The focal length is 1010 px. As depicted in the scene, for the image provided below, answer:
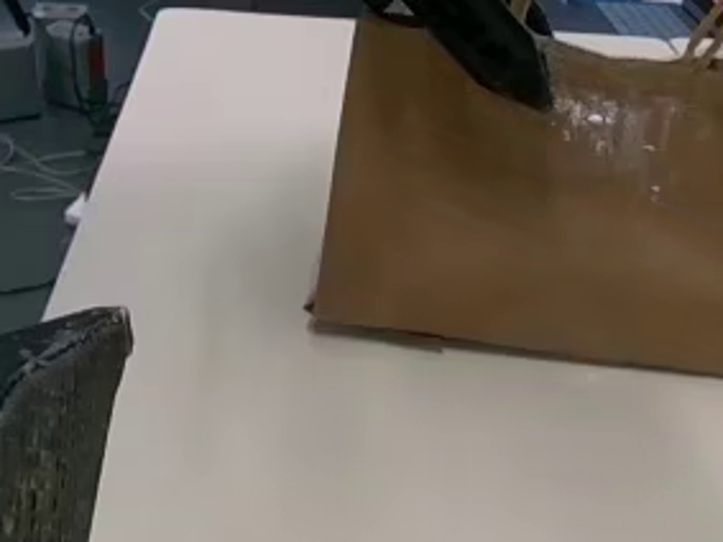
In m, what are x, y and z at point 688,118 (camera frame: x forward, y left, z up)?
(0.376, -0.123, 0.058)

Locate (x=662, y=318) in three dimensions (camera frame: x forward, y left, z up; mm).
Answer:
(398, -119, -19)

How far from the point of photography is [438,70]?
0.376 meters

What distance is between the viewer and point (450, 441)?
37.5cm

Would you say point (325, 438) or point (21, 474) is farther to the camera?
point (325, 438)

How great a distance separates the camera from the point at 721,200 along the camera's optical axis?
383 mm

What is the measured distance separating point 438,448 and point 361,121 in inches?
4.96

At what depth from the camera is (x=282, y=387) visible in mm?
391

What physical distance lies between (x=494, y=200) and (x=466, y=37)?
0.065 m

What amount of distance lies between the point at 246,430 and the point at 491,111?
150 millimetres

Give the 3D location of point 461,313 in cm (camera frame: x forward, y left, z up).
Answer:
(40.1, -4.0, -1.7)

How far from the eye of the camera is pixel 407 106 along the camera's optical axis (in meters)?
0.380

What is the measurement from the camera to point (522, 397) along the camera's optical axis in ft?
1.300

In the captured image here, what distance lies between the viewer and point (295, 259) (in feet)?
1.503

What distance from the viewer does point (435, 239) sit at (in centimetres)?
39.4

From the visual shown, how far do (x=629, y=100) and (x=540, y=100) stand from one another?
0.034 metres

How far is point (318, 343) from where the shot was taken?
16.25 inches

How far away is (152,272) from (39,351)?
1.198 feet

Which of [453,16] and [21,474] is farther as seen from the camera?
[453,16]

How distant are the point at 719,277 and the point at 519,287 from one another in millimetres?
78

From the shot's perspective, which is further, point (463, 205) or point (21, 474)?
point (463, 205)
